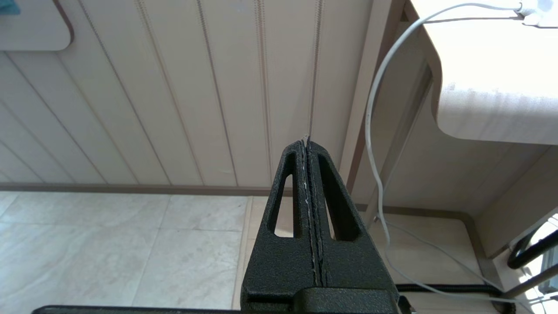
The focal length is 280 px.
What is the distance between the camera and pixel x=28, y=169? 94.7 cm
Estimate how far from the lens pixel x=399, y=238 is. 88.8 cm
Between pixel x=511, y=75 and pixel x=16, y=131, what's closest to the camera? pixel x=511, y=75
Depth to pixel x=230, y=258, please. 83.3 cm
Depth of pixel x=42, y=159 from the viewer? 89.9 cm
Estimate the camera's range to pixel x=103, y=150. 85.0 cm
